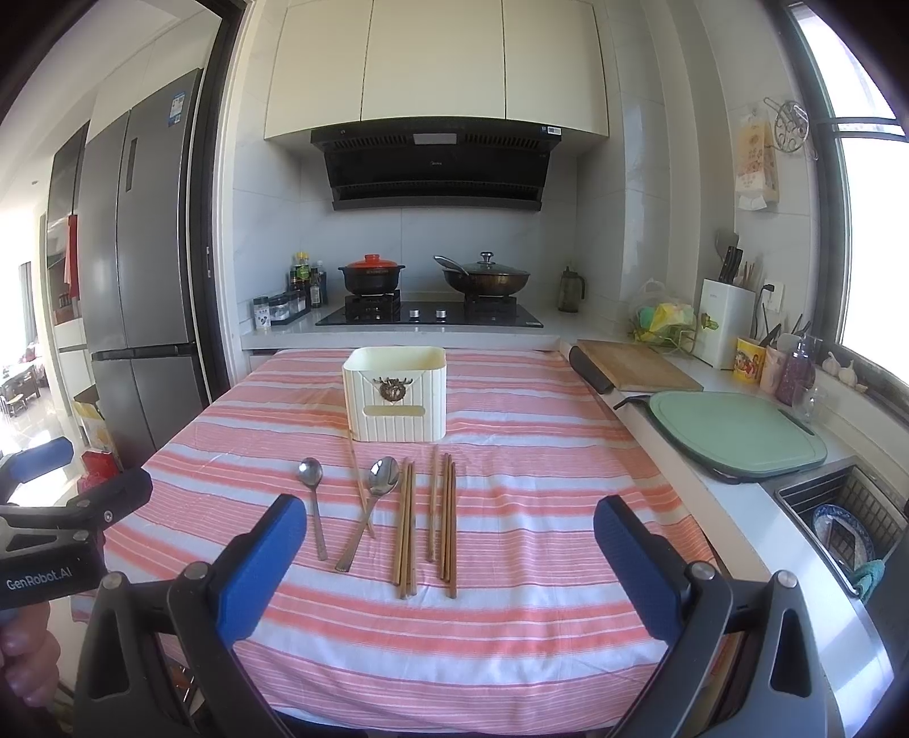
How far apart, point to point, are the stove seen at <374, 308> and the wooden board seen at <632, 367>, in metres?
0.903 metres.
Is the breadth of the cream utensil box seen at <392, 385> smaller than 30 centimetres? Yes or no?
Yes.
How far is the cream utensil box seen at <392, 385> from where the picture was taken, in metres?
0.520 metres.
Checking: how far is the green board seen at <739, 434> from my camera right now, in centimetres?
42.9 centimetres.
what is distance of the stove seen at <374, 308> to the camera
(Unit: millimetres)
1234 millimetres.
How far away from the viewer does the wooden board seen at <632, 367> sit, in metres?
0.695 metres.
